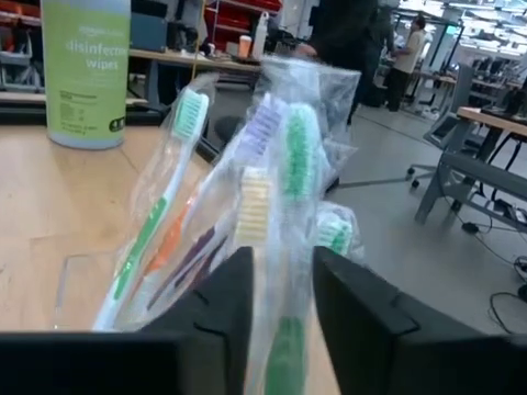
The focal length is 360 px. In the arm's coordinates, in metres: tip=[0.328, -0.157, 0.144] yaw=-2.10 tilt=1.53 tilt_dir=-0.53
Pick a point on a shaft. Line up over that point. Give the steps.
Shaft: at (279, 323)
Spot straight below the gripper: (281, 260)
Gap right in the image ≈ 0.002 m
Gap up in the image ≈ -0.009 m
Image right, in the arm's axes = (cos(yaw), sin(yaw)) = (cos(-2.10), sin(-2.10)) = (-0.505, -0.863)
Image up, in the arm's axes = (-sin(yaw), cos(yaw)) = (0.863, -0.505)
Move = gap right · image right + gap up · image up = 0.002 · (-0.505, -0.863) + (-0.009) · (0.863, -0.505) = (-0.009, 0.003) m
Target = tip + move = (0.328, -0.157) + (-0.009, 0.003) = (0.319, -0.154) m
Length of the move = √((-0.009)² + 0.003²) = 0.009 m
Already lined up (within 0.02 m)? 0.009 < 0.02, so yes
